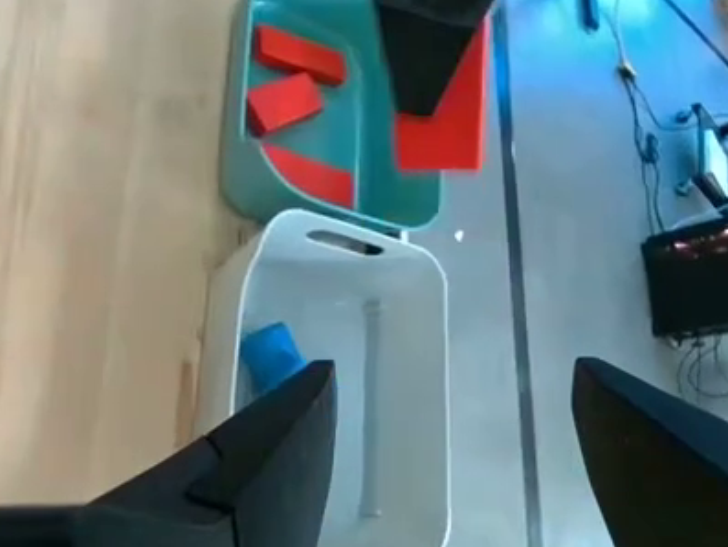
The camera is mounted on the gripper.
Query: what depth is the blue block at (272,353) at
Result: 37.1 cm
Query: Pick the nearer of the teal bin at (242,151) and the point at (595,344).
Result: the teal bin at (242,151)
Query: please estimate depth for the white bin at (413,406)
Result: 39.9 cm
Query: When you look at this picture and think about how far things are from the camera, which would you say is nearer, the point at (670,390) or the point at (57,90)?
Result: the point at (57,90)
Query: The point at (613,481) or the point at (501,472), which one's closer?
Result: the point at (613,481)
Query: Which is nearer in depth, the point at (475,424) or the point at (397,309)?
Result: the point at (397,309)
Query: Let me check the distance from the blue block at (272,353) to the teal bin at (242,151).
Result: 12.5 cm
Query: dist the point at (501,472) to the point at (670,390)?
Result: 125.1 cm
